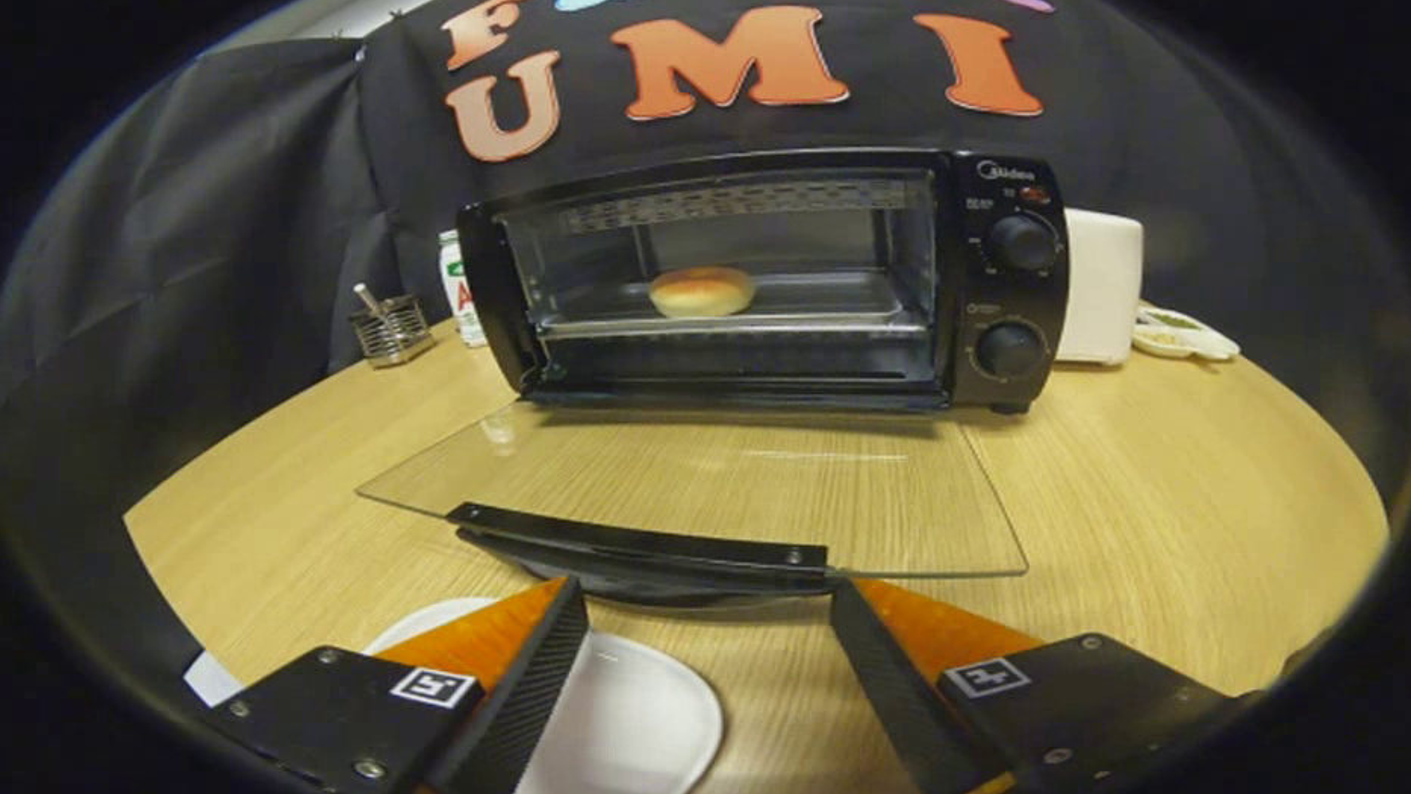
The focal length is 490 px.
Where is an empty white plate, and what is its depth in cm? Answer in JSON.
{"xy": [615, 746], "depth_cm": 11.6}
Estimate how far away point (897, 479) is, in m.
0.23
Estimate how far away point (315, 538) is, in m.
0.23
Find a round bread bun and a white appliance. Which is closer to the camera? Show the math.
Round bread bun: pixel (703, 291), depth ~ 29.9 cm
White appliance: pixel (1099, 285), depth ~ 27.0 cm
Comparison: 27.0 < 29.9
Closer to the camera: white appliance
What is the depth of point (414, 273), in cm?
100.0
